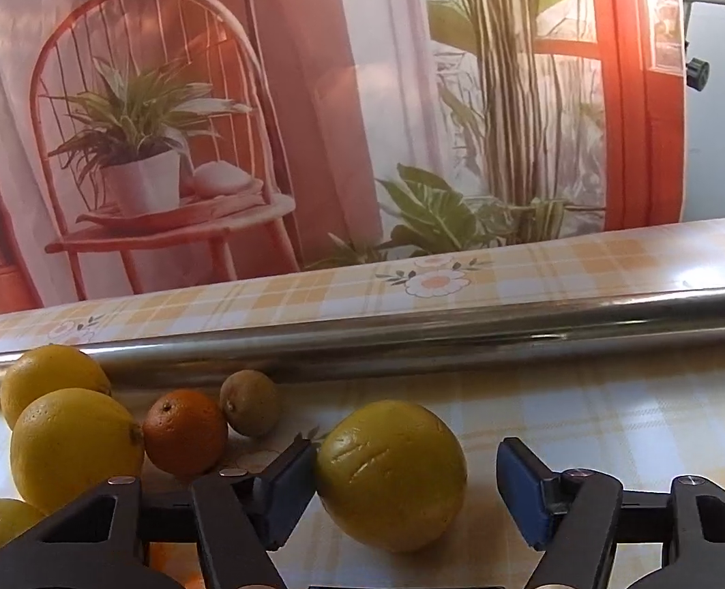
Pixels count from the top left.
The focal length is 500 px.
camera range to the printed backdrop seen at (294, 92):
58.5 cm.
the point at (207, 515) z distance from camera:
7.8 cm.
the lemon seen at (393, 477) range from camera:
11.7 cm.
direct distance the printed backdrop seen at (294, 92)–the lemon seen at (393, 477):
55.7 cm.
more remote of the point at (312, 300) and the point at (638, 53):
The point at (638, 53).
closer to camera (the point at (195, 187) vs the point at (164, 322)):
The point at (164, 322).
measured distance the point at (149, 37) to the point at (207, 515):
66.5 cm.
